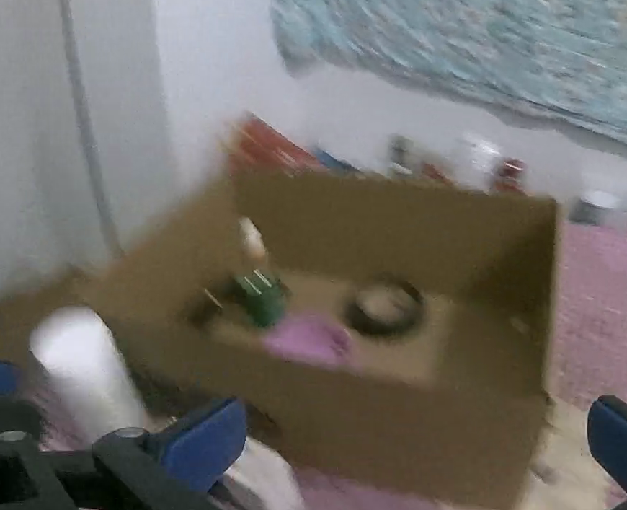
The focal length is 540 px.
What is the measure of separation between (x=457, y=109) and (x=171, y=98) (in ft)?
2.692

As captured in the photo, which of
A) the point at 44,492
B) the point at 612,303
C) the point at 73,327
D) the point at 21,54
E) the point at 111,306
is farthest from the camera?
the point at 21,54

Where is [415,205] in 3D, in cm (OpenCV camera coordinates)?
(9.0, -4.5, 47.3)

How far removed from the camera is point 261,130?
139.3 centimetres

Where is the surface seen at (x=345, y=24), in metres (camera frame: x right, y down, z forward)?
(0.075, -0.687, 1.506)

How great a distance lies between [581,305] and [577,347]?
0.203 ft

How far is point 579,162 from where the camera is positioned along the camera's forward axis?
4.667 feet

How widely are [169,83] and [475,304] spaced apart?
0.944 m

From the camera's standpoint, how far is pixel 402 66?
1.497 meters

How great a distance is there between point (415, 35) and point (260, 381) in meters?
1.347

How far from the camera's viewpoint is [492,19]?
1315 millimetres

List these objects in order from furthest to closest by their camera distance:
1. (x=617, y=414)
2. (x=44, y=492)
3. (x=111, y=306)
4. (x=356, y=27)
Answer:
1. (x=356, y=27)
2. (x=111, y=306)
3. (x=617, y=414)
4. (x=44, y=492)

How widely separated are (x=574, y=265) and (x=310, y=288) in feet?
0.923

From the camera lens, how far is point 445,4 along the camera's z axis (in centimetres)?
134.9

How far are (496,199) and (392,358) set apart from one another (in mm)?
162

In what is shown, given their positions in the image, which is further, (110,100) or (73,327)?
(110,100)

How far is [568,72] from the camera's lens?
1297 millimetres

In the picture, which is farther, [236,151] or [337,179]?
[236,151]

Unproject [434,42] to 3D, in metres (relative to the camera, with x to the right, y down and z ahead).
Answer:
(0.326, -0.610, 1.420)

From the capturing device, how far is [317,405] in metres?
0.318

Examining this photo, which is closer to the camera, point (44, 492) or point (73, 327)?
point (44, 492)

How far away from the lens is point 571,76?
1.295m

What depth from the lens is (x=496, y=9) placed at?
1.298 meters
